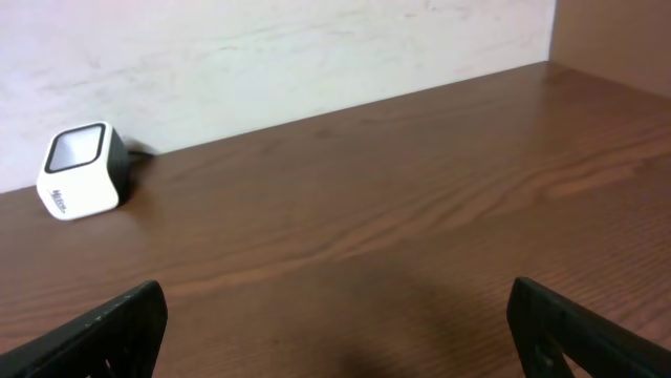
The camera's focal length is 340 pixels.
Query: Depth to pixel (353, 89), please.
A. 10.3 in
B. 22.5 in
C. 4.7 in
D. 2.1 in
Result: B.
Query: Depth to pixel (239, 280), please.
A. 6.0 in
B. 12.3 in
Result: B.
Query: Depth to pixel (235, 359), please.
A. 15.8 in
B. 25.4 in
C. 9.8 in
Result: C.
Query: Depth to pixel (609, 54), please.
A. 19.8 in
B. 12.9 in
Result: A.
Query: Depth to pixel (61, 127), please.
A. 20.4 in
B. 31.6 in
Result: A.
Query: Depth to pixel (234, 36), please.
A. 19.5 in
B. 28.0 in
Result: A.
